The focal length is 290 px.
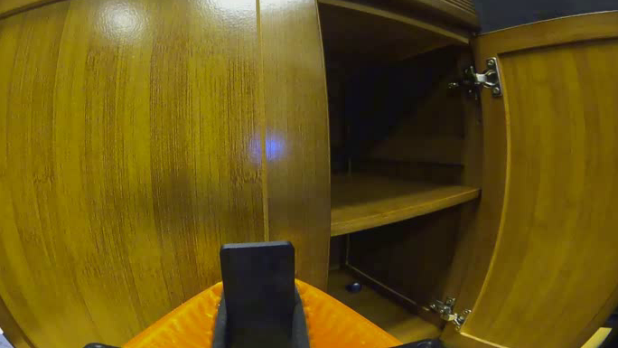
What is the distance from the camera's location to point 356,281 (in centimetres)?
59.7

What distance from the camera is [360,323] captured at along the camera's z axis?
0.099 m

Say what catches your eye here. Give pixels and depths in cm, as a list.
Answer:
- inner shelf (394,202): 29.7 cm

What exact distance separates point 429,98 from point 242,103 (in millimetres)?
337

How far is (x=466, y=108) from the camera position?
1.074ft

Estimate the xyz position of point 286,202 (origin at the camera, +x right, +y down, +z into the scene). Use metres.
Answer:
(-0.011, 0.017, 0.150)

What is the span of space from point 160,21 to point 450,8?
30.5 centimetres

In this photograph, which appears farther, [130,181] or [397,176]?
[397,176]

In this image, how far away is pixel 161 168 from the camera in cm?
13.5

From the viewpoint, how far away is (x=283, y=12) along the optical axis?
5.10 inches

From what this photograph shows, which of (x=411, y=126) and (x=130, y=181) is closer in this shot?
(x=130, y=181)

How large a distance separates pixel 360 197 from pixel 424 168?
0.155m

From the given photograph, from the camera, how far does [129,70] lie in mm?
119

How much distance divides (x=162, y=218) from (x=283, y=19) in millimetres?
137

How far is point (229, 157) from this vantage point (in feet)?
0.473

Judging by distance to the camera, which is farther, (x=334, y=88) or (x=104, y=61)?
(x=334, y=88)

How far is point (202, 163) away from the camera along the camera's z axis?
141mm

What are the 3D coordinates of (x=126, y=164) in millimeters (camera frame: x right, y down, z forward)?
(-94, -4, 128)
